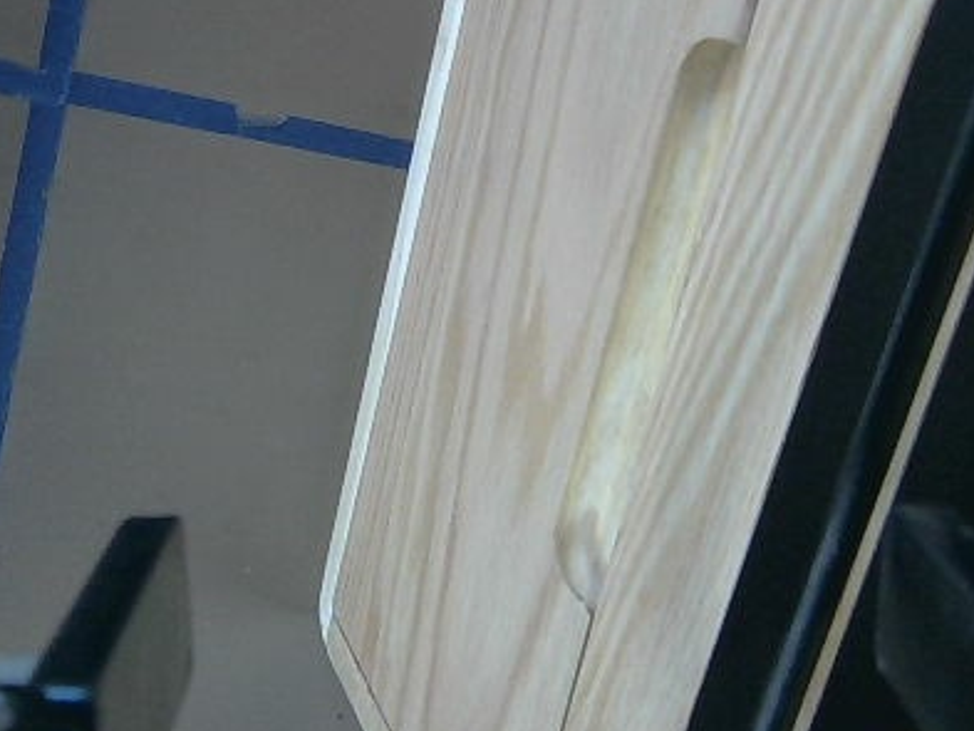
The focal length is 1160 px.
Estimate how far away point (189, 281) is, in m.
0.36
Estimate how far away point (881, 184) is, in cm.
12.9
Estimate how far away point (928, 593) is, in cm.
12.9
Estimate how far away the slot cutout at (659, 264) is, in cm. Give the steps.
Real span ≈ 12.1 cm
Edges: (573, 588), (720, 40)
Span in pixels = √((720 − 573)² + (588 − 40)²) = 567 px
Distance = focal length × real span ÷ span in pixels = 1160 × 12.1 ÷ 567 = 24.8 cm
